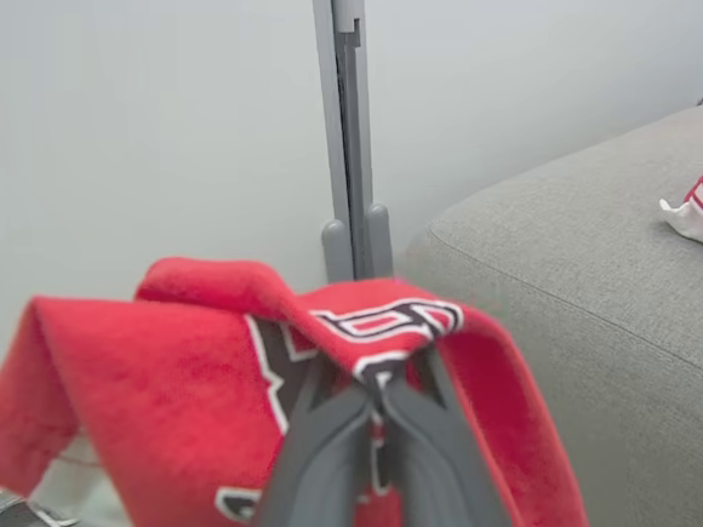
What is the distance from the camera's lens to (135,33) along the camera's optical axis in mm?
596

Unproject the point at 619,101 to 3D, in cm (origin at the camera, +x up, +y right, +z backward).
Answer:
(33.2, 55.0, -117.5)

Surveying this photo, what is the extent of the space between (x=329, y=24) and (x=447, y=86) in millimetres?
226

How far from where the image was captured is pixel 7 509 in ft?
2.44

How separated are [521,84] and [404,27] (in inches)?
11.08

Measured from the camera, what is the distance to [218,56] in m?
0.66

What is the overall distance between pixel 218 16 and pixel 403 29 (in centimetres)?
26.1

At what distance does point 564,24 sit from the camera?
98.1 cm

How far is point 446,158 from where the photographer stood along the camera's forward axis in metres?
0.93

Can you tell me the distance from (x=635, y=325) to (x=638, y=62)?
95.5cm

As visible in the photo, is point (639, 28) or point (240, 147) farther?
point (639, 28)

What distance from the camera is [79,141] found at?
600 millimetres

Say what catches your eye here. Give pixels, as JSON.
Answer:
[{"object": "garment", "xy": [164, 405]}]

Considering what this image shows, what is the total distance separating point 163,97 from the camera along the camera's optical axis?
633 mm

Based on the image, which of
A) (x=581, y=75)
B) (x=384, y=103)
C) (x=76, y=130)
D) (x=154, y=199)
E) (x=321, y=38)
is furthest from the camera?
(x=581, y=75)

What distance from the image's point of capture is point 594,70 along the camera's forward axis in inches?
42.69

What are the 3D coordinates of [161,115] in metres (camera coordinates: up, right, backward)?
(0.156, -0.198, -0.640)
